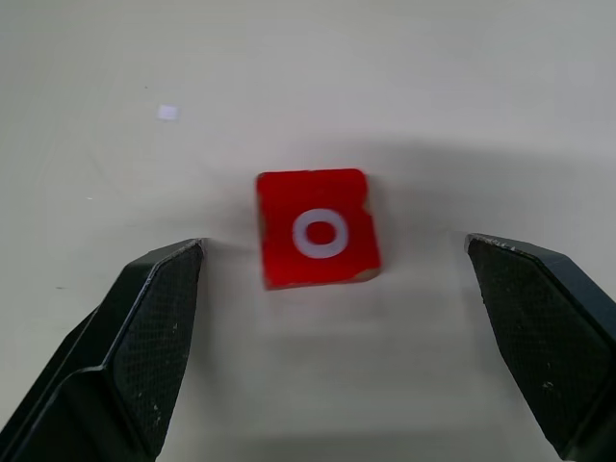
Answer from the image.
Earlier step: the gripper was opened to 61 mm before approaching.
- How far off is the tile at <320, 237> from whoever took this picture, in cm? Number only.
= 9.8
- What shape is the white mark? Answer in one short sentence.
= The white mark is a ring.
- From where this photo was taken, how far away is the point at <223, 295>, in cm? Number only.
= 9.9
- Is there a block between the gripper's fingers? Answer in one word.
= Yes
- Need the closer of the point at <118, 323> and the point at <172, 188> to the camera.
= point at <118, 323>
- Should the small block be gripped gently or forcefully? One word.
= Gently
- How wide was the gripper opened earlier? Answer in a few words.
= 61 mm
